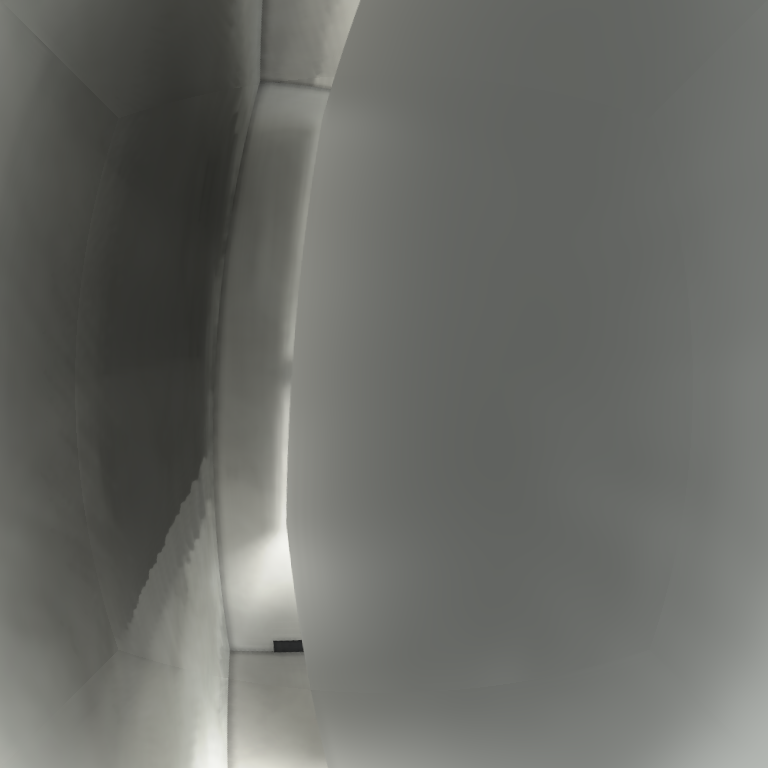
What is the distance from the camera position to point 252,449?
5.392ft

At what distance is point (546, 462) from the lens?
0.361 feet

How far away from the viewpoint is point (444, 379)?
184 mm

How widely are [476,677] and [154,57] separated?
0.754 m

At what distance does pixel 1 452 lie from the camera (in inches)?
8.71

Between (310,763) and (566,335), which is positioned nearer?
(566,335)

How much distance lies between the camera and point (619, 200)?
0.082 m

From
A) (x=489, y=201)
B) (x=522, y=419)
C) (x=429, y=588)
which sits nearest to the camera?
(x=522, y=419)

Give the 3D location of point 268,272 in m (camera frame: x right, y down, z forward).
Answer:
(-0.490, -0.473, 1.575)

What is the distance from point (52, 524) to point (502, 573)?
1.463 feet

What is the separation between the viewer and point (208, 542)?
1.394m

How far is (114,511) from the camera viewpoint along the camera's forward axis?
487 mm

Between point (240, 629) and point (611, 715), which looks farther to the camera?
point (240, 629)

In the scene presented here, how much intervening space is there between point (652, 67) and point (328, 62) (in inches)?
72.64

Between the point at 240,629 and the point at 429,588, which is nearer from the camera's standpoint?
the point at 429,588

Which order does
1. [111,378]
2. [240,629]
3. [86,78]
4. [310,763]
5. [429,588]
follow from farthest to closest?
[240,629], [310,763], [111,378], [86,78], [429,588]

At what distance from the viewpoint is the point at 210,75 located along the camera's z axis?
0.671 meters

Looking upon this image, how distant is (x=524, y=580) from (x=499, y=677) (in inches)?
1.76

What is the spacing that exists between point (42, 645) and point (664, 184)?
53.6cm

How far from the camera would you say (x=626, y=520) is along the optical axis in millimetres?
78

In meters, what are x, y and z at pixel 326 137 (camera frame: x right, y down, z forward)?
(-0.178, -0.762, 1.043)

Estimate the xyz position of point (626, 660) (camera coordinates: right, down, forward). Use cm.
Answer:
(5.9, 6.7, 6.6)

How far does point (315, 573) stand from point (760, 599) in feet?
2.196
